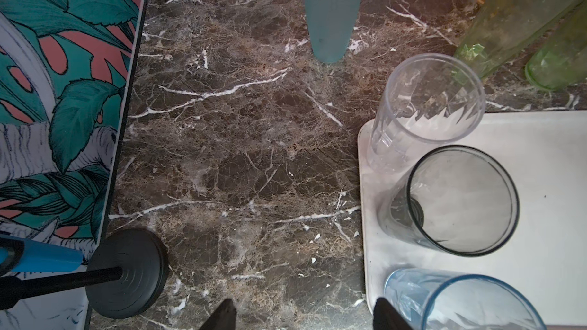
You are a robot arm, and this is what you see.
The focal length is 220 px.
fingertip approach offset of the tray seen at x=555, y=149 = 23.4 cm.
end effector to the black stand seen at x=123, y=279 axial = 14.7 cm.
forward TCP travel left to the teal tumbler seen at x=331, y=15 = 28.9 cm.
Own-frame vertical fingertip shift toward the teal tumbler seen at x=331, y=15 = Up.
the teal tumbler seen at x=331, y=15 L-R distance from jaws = Right: 3.8 cm.
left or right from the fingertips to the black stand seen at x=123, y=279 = Left.
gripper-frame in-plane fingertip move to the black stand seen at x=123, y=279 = Left: 24.3 cm and down: 14.9 cm.
